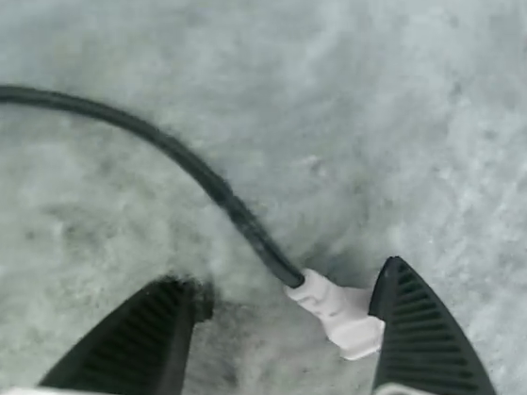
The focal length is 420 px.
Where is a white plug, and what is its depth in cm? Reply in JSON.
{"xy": [338, 313], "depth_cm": 12.3}
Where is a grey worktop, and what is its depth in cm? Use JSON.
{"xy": [418, 112], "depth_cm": 11.2}
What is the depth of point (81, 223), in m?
0.102
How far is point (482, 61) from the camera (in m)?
0.111
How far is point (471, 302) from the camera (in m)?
0.154
